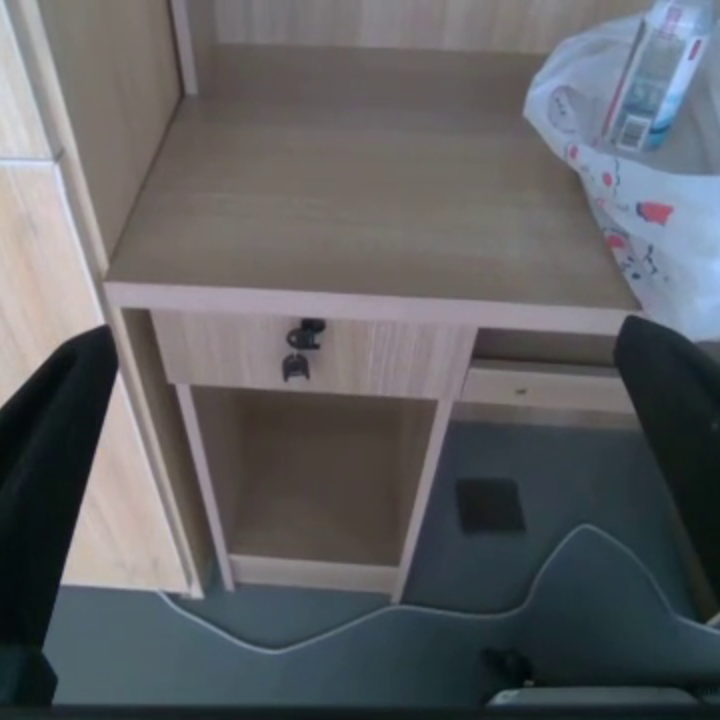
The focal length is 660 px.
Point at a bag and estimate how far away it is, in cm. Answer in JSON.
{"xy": [699, 203], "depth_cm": 42.6}
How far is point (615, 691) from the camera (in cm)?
90.6
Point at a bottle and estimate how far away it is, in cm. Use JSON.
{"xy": [669, 49], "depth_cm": 51.8}
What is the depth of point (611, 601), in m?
0.988
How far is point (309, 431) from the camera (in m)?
1.055
